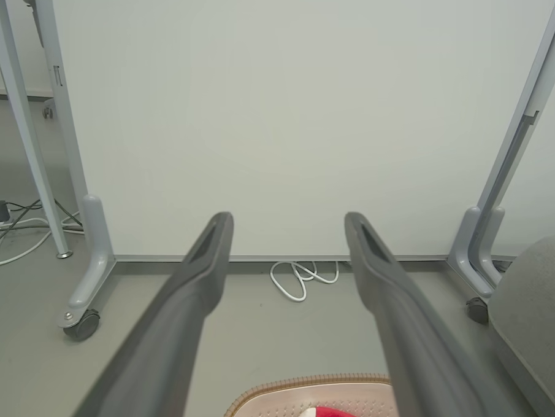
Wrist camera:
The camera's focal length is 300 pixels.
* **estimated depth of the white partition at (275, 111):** 62.4 centimeters
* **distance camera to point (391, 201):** 75.0 centimeters
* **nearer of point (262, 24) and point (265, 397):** point (265, 397)
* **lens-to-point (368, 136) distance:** 66.1 centimeters
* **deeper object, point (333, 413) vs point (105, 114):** point (105, 114)
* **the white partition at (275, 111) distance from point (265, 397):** 50.8 centimeters
